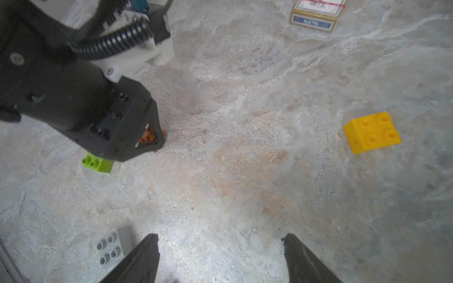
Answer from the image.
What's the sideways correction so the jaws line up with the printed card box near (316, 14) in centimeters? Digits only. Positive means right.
+12.3
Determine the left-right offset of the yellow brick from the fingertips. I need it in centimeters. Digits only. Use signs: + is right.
+15.2
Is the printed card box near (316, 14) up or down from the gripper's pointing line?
up
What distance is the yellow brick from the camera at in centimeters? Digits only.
15.9
